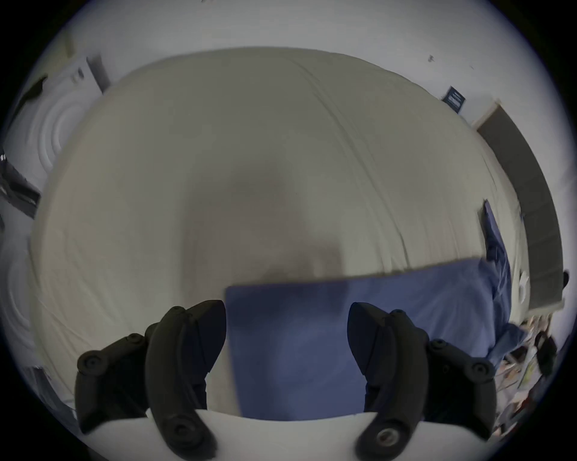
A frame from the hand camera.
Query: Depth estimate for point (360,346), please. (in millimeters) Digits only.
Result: 77
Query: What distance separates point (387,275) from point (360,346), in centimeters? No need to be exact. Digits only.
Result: 8
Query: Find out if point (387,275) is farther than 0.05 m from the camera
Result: Yep
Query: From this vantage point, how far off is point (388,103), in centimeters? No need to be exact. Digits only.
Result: 25
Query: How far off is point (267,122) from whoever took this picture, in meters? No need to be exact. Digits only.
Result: 0.17
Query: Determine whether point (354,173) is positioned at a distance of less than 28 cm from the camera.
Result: Yep
